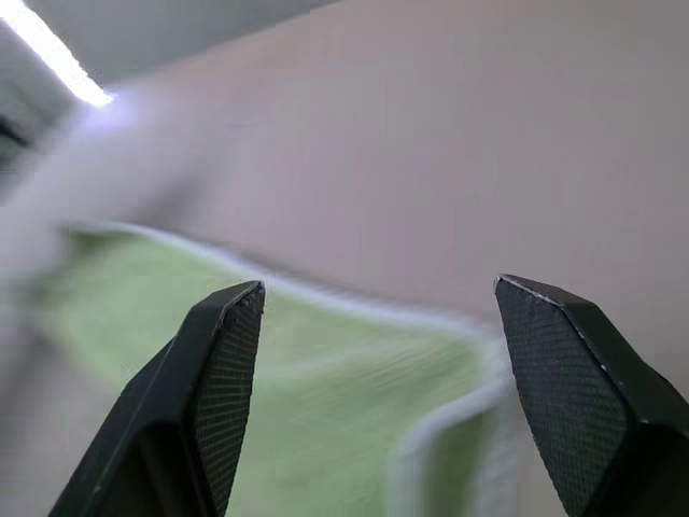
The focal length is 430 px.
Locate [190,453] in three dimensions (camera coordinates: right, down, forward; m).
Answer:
(-0.022, 0.028, 0.061)

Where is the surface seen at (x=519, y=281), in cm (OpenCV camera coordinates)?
(4.0, 0.5, 9.4)

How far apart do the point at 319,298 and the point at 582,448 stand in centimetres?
19.2

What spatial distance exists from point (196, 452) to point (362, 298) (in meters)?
0.178

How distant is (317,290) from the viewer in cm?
25.7

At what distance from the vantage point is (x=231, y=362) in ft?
0.251

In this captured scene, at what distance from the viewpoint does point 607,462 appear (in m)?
0.061

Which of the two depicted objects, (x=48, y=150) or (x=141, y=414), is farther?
(x=48, y=150)

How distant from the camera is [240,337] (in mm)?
83

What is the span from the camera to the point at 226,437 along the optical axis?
0.073 meters

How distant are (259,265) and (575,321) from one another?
0.251m

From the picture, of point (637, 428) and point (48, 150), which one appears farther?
point (48, 150)

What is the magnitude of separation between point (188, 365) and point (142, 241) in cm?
38.1

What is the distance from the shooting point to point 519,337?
0.092 metres

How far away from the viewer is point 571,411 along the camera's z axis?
0.070 meters

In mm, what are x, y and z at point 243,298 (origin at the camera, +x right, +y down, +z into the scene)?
(-20, 8, 87)

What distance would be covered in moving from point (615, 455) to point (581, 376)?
1.2cm

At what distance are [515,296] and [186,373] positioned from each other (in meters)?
0.070

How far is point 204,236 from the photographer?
368 mm

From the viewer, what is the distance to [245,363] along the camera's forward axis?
8.7 centimetres
